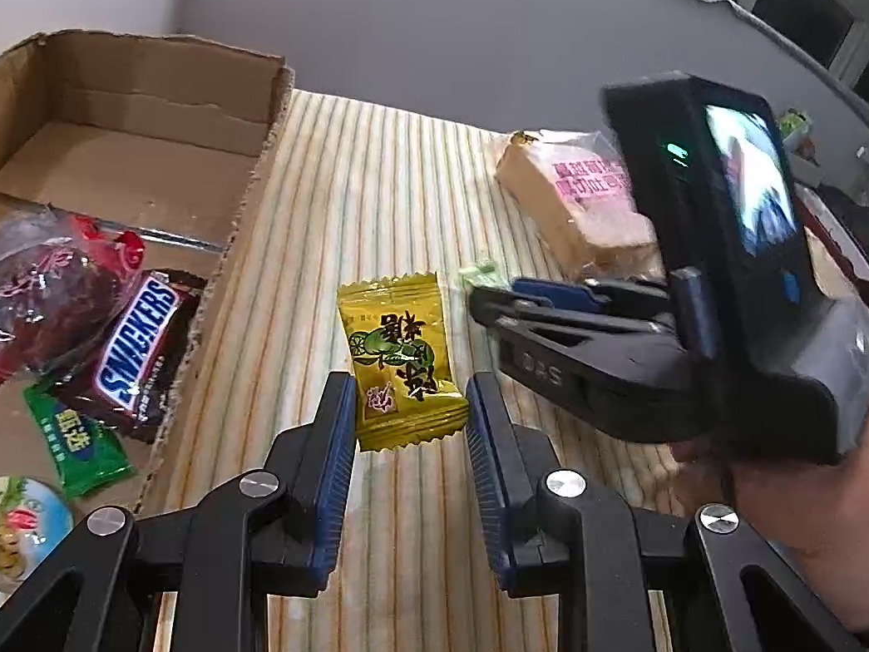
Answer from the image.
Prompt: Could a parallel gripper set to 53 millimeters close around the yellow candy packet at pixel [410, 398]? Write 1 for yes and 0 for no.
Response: 1

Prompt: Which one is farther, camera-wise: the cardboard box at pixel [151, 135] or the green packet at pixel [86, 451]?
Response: cardboard box

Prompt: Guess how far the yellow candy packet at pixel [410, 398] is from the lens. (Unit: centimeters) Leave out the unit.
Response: 12.2

